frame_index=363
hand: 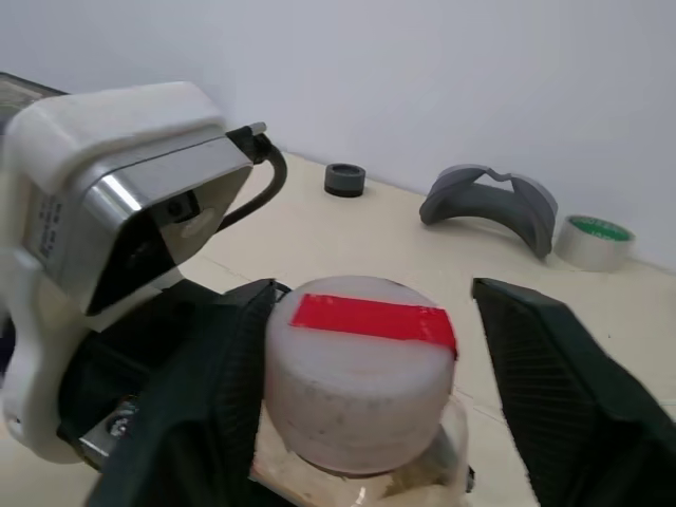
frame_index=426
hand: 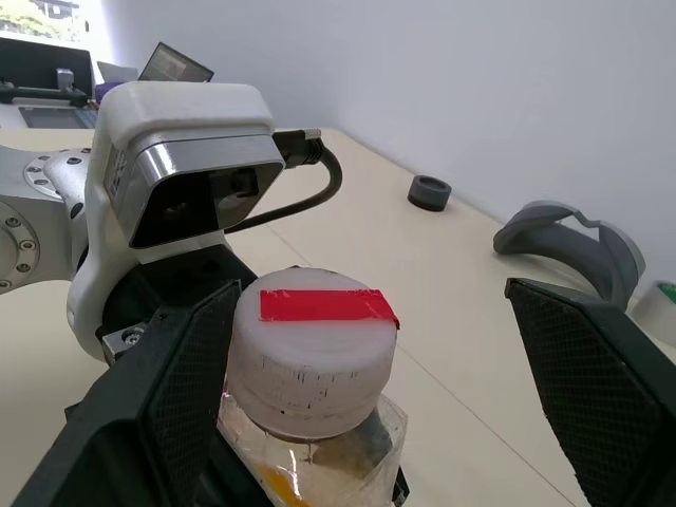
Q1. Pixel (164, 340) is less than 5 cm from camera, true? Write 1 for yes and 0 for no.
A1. 0

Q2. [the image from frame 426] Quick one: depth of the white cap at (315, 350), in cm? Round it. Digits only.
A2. 9

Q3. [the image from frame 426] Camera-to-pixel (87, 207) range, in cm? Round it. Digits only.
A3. 13

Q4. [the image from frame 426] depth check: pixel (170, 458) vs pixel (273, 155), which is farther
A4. pixel (273, 155)

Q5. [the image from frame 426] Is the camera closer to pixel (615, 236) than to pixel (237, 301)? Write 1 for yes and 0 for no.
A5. 0

